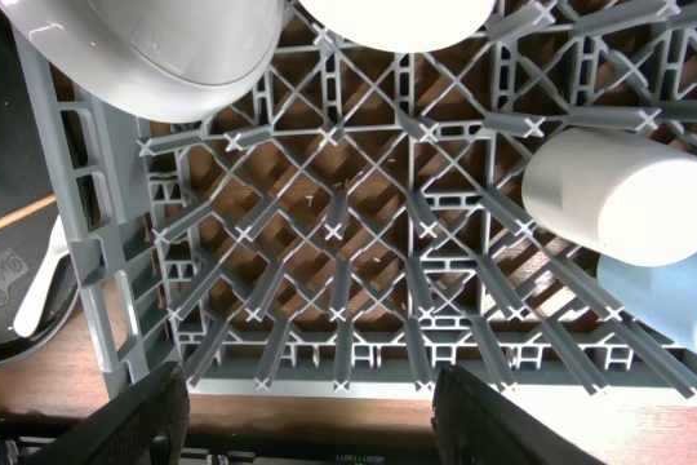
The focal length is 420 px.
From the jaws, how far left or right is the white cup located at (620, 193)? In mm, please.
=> Probably 141 mm to the right.
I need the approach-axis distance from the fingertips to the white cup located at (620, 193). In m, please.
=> It's 0.110 m.
